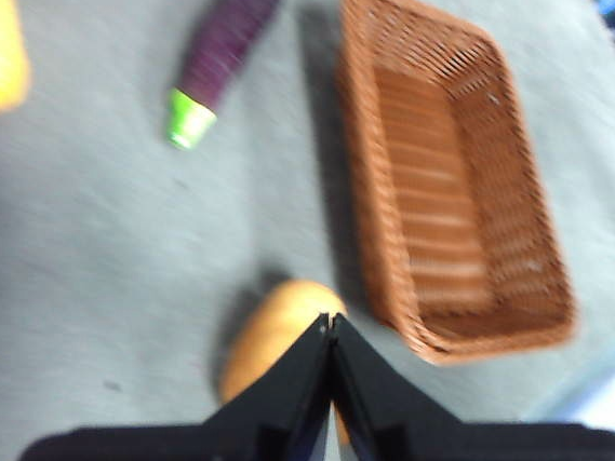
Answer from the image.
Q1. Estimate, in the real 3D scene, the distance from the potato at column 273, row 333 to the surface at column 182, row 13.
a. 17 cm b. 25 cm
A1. b

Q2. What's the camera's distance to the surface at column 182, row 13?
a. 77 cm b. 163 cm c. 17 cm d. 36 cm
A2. d

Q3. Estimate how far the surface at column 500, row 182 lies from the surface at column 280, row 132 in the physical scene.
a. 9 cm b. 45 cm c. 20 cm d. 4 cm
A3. c

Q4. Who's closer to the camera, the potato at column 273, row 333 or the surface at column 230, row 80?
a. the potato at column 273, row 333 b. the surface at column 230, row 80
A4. a

